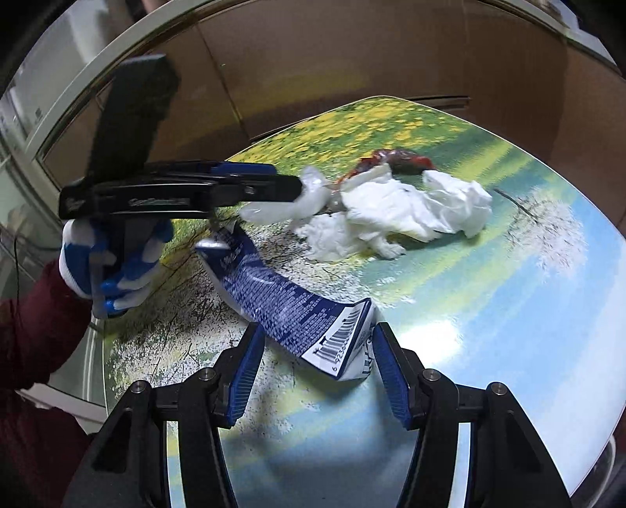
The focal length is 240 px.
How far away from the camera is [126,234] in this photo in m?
0.13

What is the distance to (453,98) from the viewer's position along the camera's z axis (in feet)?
1.42

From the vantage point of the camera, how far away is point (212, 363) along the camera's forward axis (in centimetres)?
16.2

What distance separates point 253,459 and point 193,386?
95mm

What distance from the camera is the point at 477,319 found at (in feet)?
0.43

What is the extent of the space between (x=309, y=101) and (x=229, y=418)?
1.723 feet

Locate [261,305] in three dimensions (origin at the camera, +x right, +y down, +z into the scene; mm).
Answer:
(-34, 24, 142)

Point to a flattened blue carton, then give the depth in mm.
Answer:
(297, 312), 135 mm

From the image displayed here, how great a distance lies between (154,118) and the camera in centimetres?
11.3

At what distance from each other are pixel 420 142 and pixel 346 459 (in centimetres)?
33.1

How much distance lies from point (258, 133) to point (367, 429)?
52.8cm

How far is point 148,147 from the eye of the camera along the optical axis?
0.400ft

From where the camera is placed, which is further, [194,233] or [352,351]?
[194,233]

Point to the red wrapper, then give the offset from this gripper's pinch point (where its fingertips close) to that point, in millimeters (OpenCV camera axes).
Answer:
(398,156), offset (80, -148, 86)

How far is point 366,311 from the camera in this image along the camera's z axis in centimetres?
12.0

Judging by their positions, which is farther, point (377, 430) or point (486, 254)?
point (486, 254)

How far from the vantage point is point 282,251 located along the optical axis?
20.7 cm

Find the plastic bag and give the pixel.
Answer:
(282, 206)

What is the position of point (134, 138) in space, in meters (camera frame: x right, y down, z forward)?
(-0.110, -0.077, 0.098)

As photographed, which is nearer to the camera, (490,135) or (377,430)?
(377,430)
